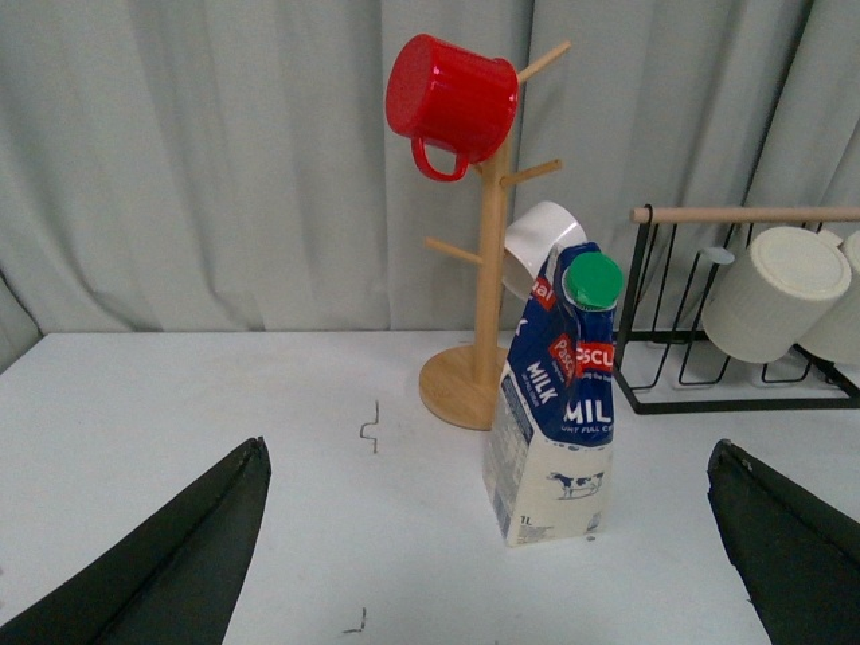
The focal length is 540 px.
In the wrist camera view, aligning the jaws with the milk carton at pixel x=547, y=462 takes a move of 0.061 meters right and 0.157 meters down.
The straight-line distance between the gripper tips and the small white mug at pixel x=793, y=274 is 0.406 meters.
In the gripper's forward direction, the gap from the tips to the wooden stand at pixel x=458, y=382 measures 0.342 meters.
